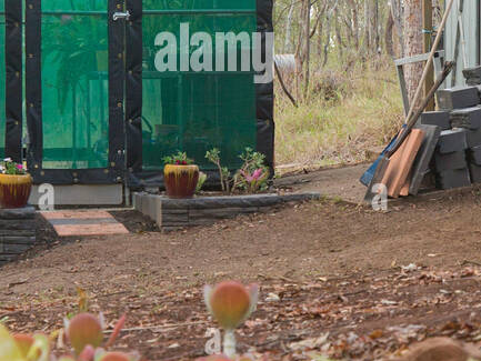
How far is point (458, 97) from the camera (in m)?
8.664
